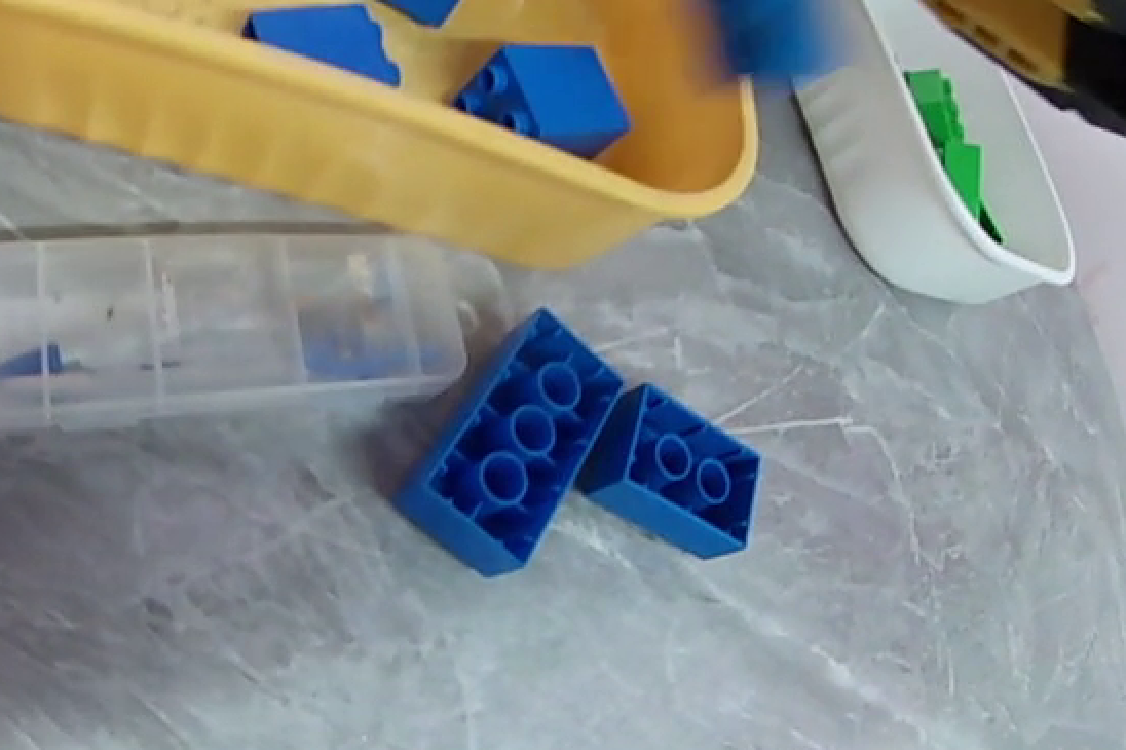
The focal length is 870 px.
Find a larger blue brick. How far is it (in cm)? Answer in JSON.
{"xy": [485, 492], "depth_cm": 20.5}
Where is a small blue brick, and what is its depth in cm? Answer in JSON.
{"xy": [662, 471], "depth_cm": 23.6}
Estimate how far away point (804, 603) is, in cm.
28.2
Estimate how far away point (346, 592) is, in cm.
20.3
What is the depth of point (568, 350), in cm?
23.6
